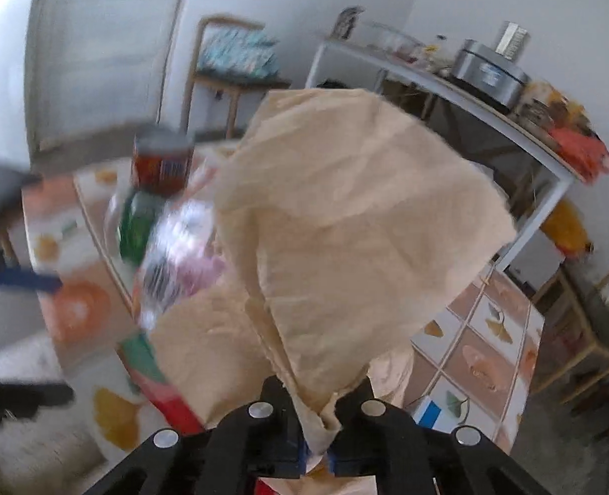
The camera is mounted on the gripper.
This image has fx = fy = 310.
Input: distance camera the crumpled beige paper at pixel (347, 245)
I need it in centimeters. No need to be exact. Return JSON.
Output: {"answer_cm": 9}
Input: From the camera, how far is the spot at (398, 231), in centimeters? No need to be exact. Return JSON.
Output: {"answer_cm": 9}
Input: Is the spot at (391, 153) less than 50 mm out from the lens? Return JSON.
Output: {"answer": false}
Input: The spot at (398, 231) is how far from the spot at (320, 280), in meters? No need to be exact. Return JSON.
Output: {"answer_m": 0.03}
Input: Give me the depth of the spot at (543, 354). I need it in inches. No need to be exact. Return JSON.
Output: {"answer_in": 43}
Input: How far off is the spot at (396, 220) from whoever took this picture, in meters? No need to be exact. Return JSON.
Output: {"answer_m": 0.09}
